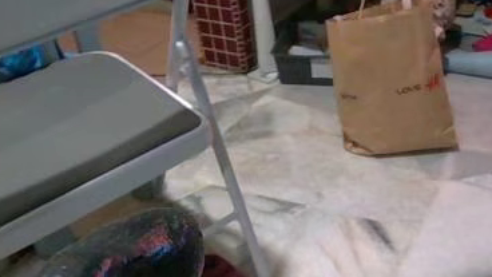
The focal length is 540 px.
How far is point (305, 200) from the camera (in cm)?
120.5
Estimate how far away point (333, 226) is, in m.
1.14
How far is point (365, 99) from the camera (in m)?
1.23
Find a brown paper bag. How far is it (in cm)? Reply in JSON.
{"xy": [373, 98], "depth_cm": 122.6}
